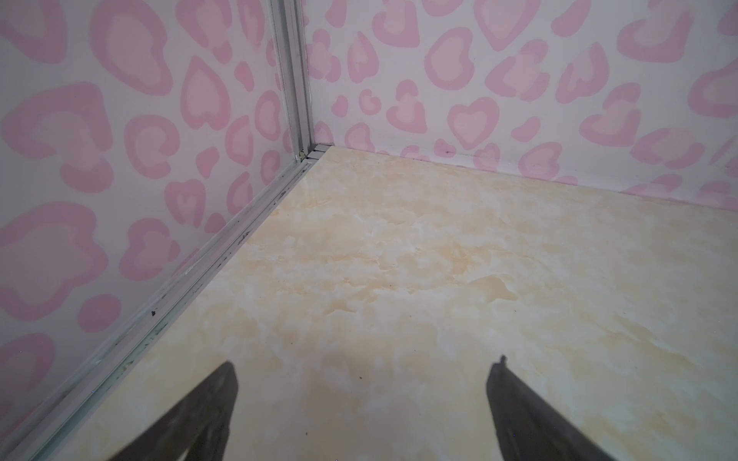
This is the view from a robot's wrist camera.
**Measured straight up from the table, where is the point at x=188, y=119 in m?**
0.10

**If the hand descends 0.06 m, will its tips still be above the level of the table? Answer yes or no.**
Yes

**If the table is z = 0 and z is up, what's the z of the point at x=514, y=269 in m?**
0.00

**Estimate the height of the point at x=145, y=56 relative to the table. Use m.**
0.16

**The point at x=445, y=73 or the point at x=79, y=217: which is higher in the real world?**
point at x=445, y=73

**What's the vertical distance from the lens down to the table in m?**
0.20

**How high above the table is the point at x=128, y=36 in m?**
0.17

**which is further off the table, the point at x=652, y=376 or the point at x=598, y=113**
point at x=598, y=113

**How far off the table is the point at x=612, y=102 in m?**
0.10

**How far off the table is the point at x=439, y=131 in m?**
0.03

